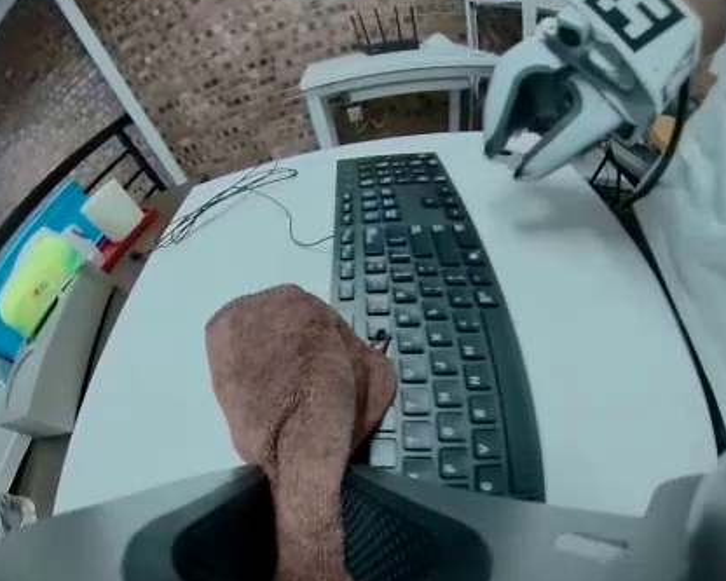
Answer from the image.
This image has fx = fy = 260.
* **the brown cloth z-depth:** 9.1 centimetres.
